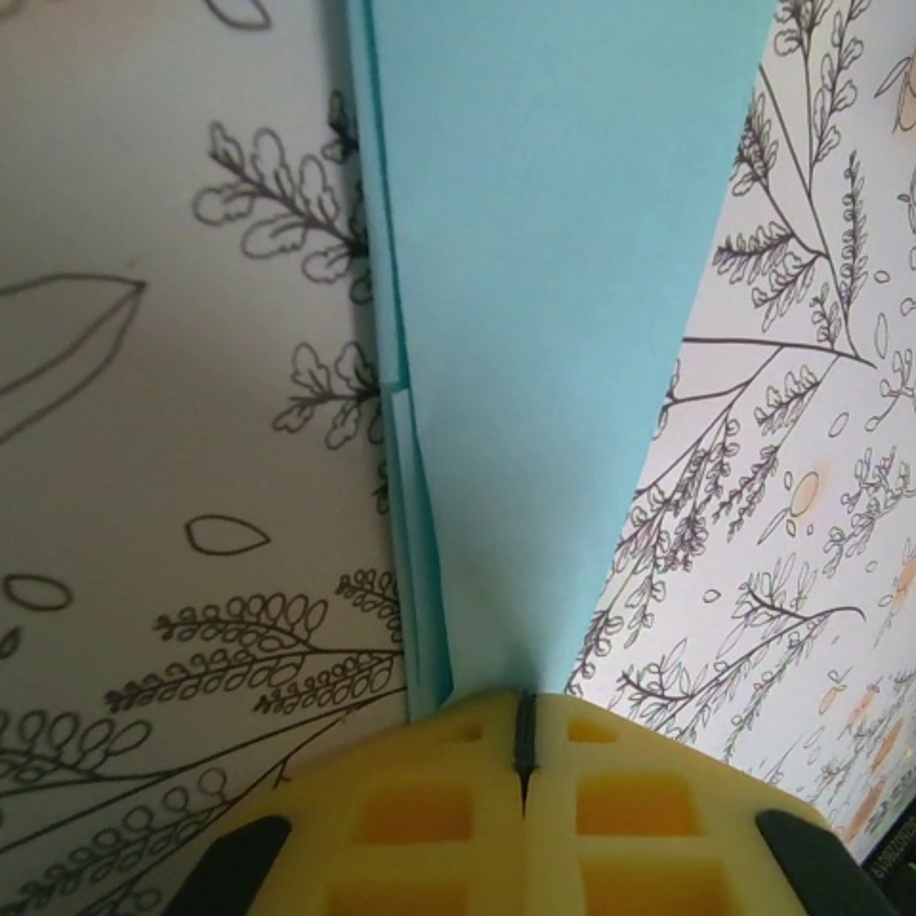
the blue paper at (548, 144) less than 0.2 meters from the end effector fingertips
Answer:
yes
